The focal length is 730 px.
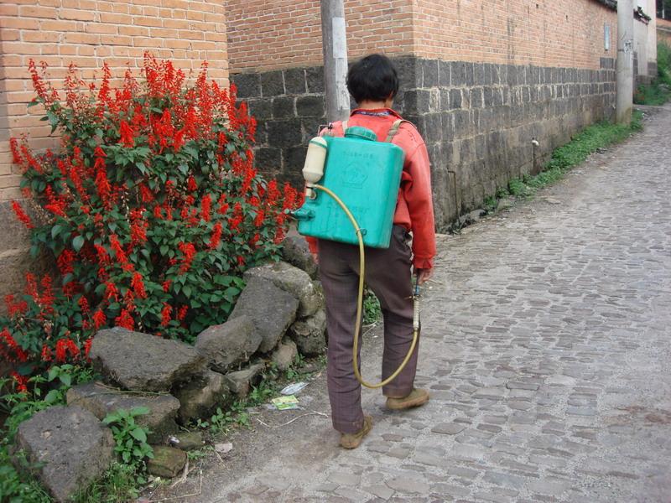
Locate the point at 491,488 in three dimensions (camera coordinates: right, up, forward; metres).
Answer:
(0.73, -1.10, 3.42)

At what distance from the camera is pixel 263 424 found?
4328 millimetres

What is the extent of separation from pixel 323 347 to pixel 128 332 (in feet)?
5.13

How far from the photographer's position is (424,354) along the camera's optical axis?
17.3 feet

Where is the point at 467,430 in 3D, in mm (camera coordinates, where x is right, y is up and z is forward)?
(725, -983, 4031)

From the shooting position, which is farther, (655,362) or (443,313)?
(443,313)

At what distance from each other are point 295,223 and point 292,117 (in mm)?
3743

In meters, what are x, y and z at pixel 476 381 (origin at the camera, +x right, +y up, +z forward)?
(0.91, -0.83, 4.72)

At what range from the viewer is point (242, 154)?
18.1 feet

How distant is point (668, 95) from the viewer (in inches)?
1088

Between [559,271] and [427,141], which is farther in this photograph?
[427,141]

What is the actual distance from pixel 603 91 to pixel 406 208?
687 inches

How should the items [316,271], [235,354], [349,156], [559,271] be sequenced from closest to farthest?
[349,156] < [235,354] < [316,271] < [559,271]

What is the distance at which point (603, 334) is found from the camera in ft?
18.0

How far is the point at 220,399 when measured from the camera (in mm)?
4344

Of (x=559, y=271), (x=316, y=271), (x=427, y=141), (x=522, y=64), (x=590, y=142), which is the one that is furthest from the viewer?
(x=590, y=142)

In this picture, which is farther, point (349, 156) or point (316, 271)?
point (316, 271)

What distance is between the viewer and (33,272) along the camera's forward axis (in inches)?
185

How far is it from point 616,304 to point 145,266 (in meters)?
3.89

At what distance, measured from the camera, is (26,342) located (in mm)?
4309

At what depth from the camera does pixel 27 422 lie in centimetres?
362

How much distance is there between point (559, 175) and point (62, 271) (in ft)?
35.0

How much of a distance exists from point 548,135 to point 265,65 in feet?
22.3
